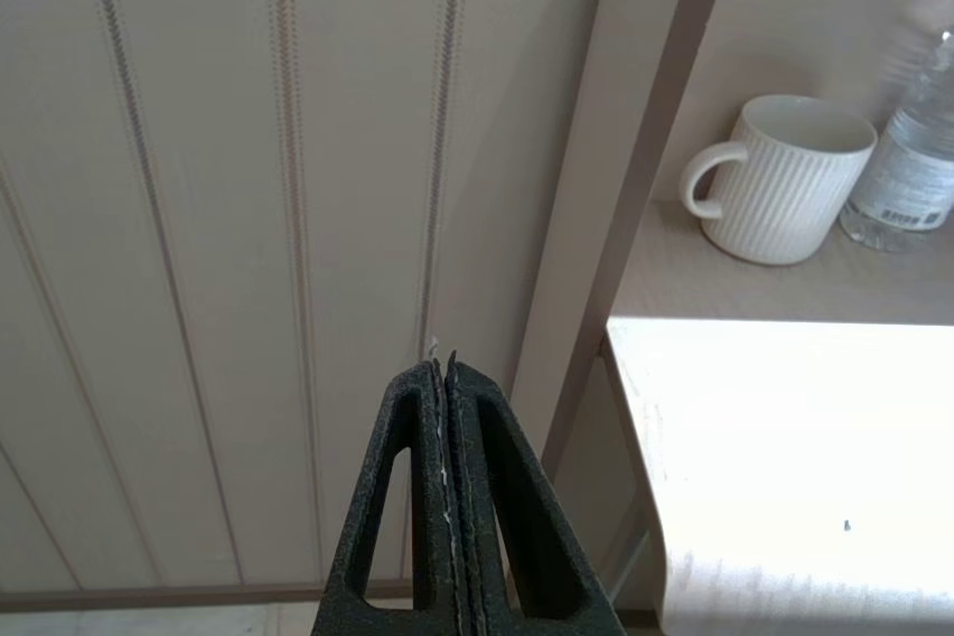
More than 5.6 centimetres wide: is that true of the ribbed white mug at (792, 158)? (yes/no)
yes
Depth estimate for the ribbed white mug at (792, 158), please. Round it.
20 inches
